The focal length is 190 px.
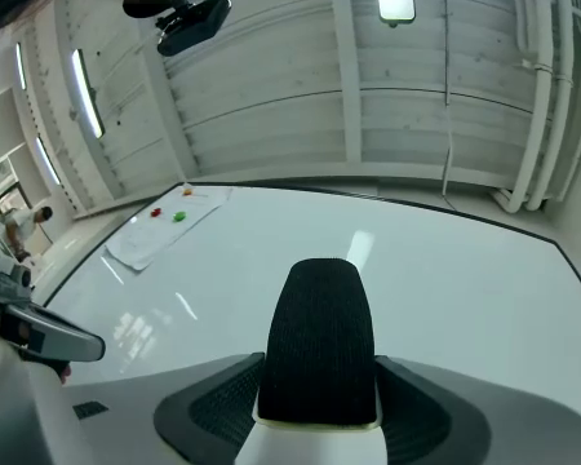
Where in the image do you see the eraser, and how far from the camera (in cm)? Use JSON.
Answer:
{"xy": [318, 340], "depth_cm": 9.0}

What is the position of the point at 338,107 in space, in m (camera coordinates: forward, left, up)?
(1.344, -0.336, 0.952)

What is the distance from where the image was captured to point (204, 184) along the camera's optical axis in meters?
0.591

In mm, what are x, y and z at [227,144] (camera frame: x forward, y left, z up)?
(1849, 618, 862)

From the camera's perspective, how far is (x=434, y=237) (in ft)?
1.019

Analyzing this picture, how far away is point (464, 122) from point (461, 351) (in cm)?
167.6

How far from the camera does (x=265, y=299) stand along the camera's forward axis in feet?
0.778

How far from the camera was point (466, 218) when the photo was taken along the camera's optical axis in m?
0.354

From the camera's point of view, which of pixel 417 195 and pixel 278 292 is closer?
pixel 278 292

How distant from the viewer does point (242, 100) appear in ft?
5.111

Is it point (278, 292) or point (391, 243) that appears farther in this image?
point (391, 243)

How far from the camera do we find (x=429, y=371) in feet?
0.195

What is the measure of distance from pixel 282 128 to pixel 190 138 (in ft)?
3.491

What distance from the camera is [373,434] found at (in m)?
0.102

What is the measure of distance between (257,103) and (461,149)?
1668 millimetres

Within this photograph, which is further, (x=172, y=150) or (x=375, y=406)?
(x=172, y=150)

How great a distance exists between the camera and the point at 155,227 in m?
0.414

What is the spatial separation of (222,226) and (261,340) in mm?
249
